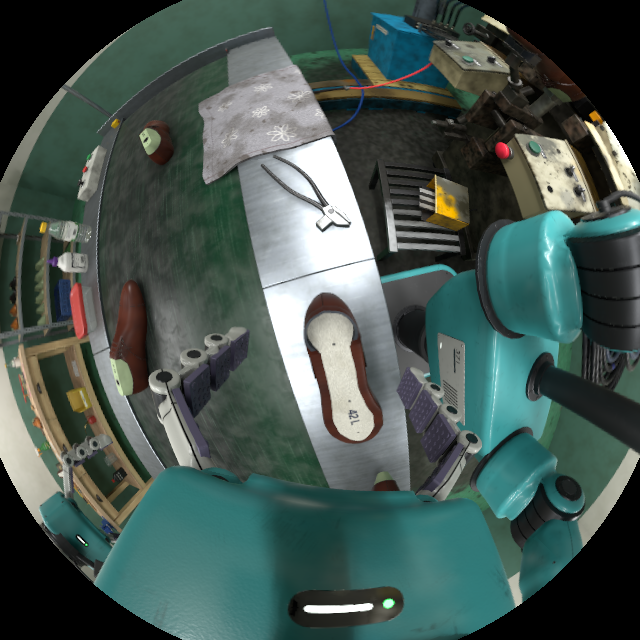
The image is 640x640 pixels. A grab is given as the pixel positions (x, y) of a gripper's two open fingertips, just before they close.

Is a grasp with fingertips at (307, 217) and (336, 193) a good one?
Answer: Yes

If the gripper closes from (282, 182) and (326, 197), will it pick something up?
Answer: No

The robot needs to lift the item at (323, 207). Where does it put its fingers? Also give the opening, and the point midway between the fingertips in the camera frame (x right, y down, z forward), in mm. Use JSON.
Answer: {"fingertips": [[288, 200], [319, 179]], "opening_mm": 71, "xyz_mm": [-29, -233, 324]}

